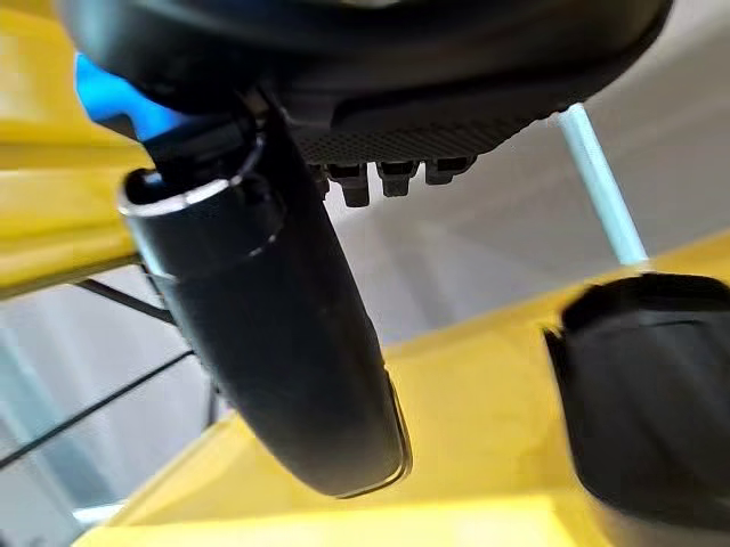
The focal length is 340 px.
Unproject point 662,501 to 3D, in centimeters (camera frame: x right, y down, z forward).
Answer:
(12.8, 9.4, 14.5)

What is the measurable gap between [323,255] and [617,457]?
0.198 metres

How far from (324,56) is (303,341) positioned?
50mm

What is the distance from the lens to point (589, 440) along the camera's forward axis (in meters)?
0.192

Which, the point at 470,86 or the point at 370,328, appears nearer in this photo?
the point at 470,86

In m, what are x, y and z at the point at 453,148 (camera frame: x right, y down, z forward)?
(0.021, -0.032, 0.082)

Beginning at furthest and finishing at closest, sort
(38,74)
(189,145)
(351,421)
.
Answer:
1. (38,74)
2. (351,421)
3. (189,145)

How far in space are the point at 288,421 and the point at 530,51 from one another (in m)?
0.082

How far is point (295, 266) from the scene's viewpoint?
0.213 feet

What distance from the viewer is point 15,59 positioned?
166 millimetres

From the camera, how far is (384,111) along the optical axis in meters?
0.061

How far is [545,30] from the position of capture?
4.8 centimetres

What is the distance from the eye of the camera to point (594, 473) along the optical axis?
175 millimetres

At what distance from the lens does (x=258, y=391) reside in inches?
2.87

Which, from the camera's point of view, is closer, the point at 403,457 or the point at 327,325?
the point at 327,325

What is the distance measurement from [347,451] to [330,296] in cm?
4.1

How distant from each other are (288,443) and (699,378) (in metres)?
0.235

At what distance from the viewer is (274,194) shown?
60 millimetres

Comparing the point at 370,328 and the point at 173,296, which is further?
the point at 370,328

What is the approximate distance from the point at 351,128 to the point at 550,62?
0.034 metres

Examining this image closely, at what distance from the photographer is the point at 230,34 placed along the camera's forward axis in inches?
1.83

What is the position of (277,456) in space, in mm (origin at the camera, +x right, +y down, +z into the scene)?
(-21, 42, 83)

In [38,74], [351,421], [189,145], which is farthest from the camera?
[38,74]
